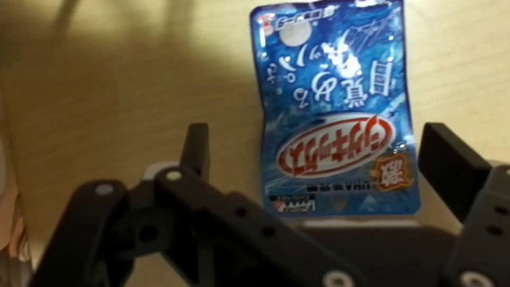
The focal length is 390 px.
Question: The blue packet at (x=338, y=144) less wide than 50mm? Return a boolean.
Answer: False

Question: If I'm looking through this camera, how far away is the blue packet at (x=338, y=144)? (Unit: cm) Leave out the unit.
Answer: 21.4

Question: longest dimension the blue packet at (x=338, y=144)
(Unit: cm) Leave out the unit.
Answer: 12.0

